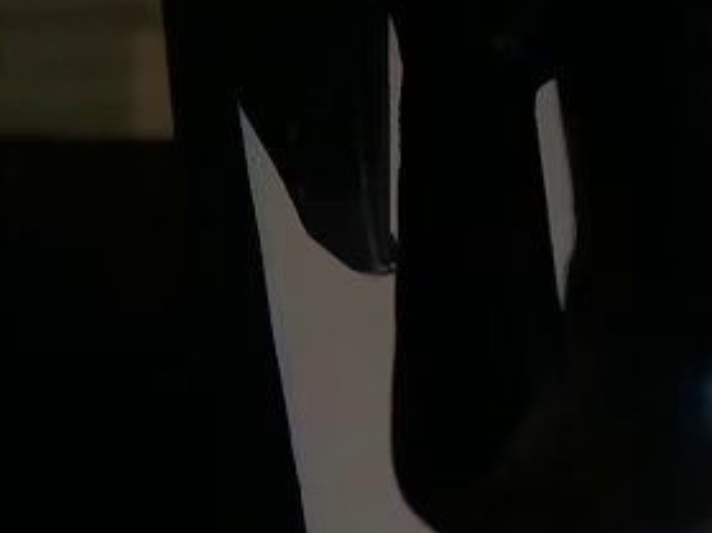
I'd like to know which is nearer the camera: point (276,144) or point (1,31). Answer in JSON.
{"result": "point (276,144)"}
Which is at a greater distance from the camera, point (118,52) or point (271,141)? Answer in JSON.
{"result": "point (118,52)"}
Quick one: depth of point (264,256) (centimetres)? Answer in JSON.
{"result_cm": 46.2}
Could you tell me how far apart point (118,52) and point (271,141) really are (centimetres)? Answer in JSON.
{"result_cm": 78.2}
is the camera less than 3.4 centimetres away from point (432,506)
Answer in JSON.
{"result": false}
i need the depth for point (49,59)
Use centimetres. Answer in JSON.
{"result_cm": 82.9}
